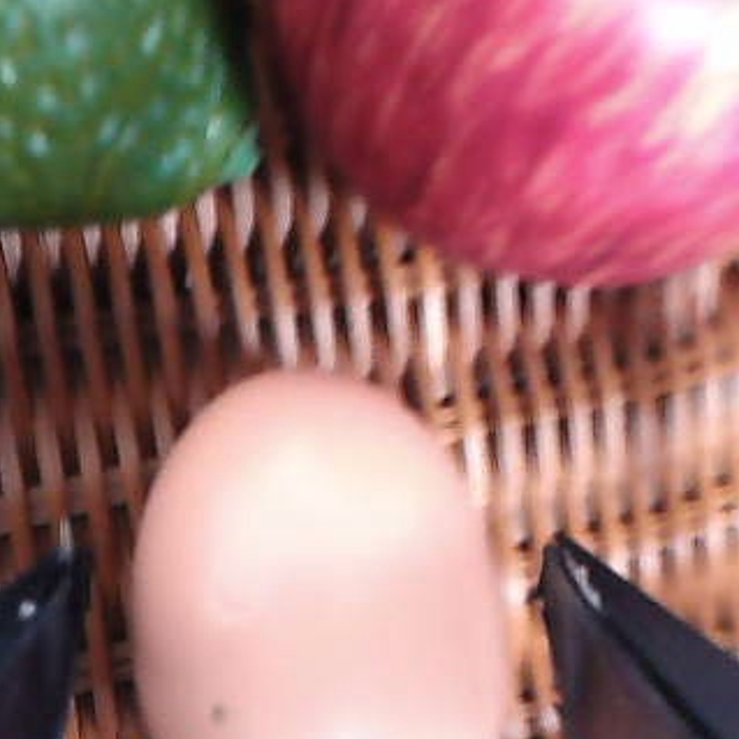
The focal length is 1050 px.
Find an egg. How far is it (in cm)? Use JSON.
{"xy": [320, 635], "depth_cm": 10.8}
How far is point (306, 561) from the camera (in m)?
0.11
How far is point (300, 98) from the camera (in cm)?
11.6
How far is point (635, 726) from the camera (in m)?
0.10
